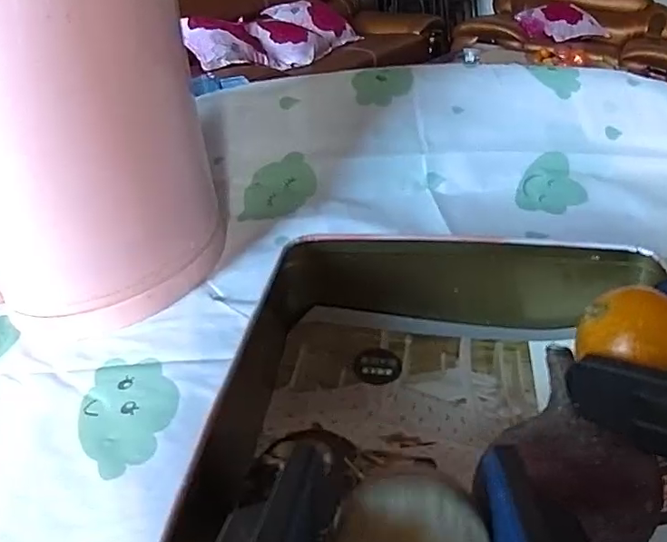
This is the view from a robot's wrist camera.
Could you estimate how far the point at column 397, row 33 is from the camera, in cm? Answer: 318.9 cm
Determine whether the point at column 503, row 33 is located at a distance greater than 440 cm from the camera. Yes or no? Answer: no
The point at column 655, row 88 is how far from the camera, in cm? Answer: 37.6 cm
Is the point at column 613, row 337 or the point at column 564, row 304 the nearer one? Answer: the point at column 613, row 337
